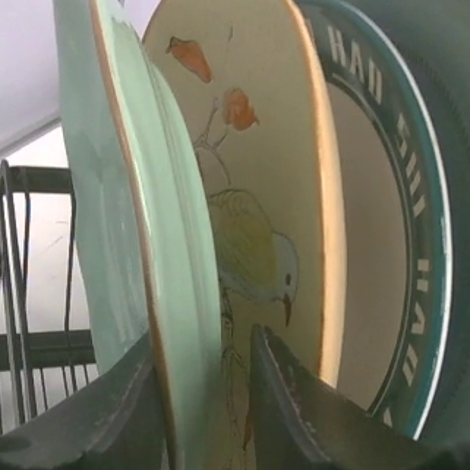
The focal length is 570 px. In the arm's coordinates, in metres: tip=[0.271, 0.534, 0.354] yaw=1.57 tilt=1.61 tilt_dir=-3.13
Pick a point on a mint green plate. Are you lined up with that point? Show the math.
Mint green plate: at (145, 254)
Where the gripper would land if it went straight down: (205, 343)
Error right in the picture ~ -0.022 m
Error up in the picture ~ -0.002 m
Picture right, in the arm's axes = (cos(yaw), sin(yaw)) = (cos(1.57), sin(1.57)) = (0.001, 1.000)
Picture up, in the arm's axes = (-sin(yaw), cos(yaw)) = (-1.000, 0.001)
Move = error right * picture right + error up * picture up = -0.022 * (0.001, 1.000) + (-0.002) * (-1.000, 0.001) = (0.002, -0.022) m
Target = tip + move = (0.271, 0.534) + (0.002, -0.022) = (0.273, 0.512) m
Distance to move = sqrt(0.002**2 + (-0.022)**2) = 0.022 m
Lined up (within 0.02 m)? 0.022 >= 0.02, so no
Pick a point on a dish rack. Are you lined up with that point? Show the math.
Dish rack: at (19, 353)
Where the gripper would land if it went straight down: (205, 343)
Error right in the picture ~ -0.053 m
Error up in the picture ~ 0.043 m
Picture right, in the arm's axes = (cos(yaw), sin(yaw)) = (cos(1.57), sin(1.57)) = (0.001, 1.000)
Picture up, in the arm's axes = (-sin(yaw), cos(yaw)) = (-1.000, 0.001)
Move = error right * picture right + error up * picture up = -0.053 * (0.001, 1.000) + 0.043 * (-1.000, 0.001) = (-0.043, -0.053) m
Target = tip + move = (0.271, 0.534) + (-0.043, -0.053) = (0.228, 0.481) m
Distance to move = sqrt((-0.043)**2 + (-0.053)**2) = 0.068 m
Lined up (within 0.02 m)? 0.068 >= 0.02, so no
